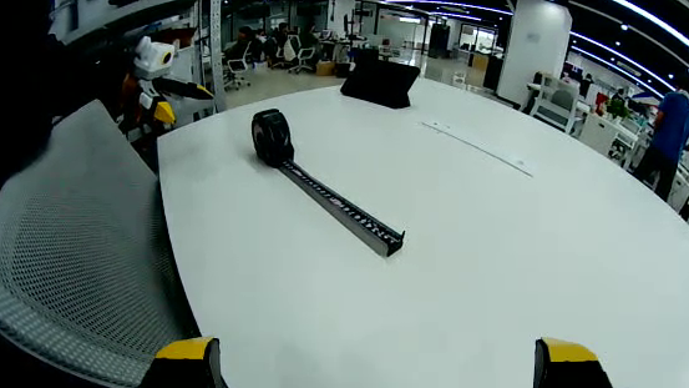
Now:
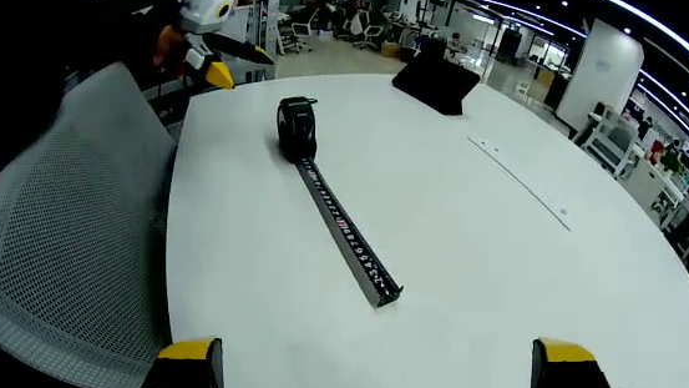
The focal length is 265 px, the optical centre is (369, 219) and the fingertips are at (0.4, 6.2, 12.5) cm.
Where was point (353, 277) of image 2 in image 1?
[357, 239]
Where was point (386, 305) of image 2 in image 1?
[393, 254]
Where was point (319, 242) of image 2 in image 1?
[319, 222]
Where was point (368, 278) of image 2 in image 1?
[372, 235]
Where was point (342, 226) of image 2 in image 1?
[336, 203]
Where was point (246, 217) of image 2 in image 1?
[245, 216]
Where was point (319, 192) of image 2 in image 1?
[307, 184]
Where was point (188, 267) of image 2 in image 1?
[201, 266]
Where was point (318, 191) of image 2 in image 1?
[306, 183]
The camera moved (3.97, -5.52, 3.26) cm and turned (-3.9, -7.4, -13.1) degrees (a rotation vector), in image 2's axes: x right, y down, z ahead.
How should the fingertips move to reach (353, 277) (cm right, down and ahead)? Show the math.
In image 1: (357, 239)
Lens distortion: small
With the camera's turn undone = (357, 239) rotated by (3.9, 7.4, 13.1) degrees = (389, 222)
Shift in y = 222 - 277 = -55 px
Pixels from centre = 222 - 219 = 3 px
Depth = (focal length × move down - pixels from centre × move ahead) / shift = (265 × (-5.52) - 3 × 3.26) / (-55) = (-1462.8 - 9.78) / (-55) = -1472.58 / (-55) = 26.8 cm
Right of the camera = (x - centre x) × depth / focal length = (353 - 369) × 26.8 / 265 = -1.6 cm
Down from the camera = (y - centre y) × depth / focal length = (277 - 219) × 26.8 / 265 = 5.9 cm
From the fingertips = (right, down, depth) - fingertips = (-1.6, 5.9, 26.8) - (0.4, 6.2, 12.5) = (-2.0, -0.3, 14.3) cm
Between the fingers? no
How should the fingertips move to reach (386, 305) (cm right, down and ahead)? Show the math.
In image 1: (393, 254)
Lens distortion: small
With the camera's turn undone = (393, 254) rotated by (3.9, 7.4, 13.1) degrees = (421, 245)
Shift in y = 245 - 305 = -60 px
Pixels from centre = 245 - 219 = 26 px
Depth = (focal length × move down - pixels from centre × move ahead) / shift = (265 × (-5.52) - 26 × 3.26) / (-60) = (-1462.8 - 84.76) / (-60) = -1547.56 / (-60) = 25.8 cm
Right of the camera ≈ 1.8 cm
Down from the camera ≈ 8.7 cm
From the fingertips = (right, down, depth) - fingertips = (1.8, 8.7, 25.8) - (0.4, 6.2, 12.5) = (1.4, 2.5, 13.3) cm
Between the fingers? no
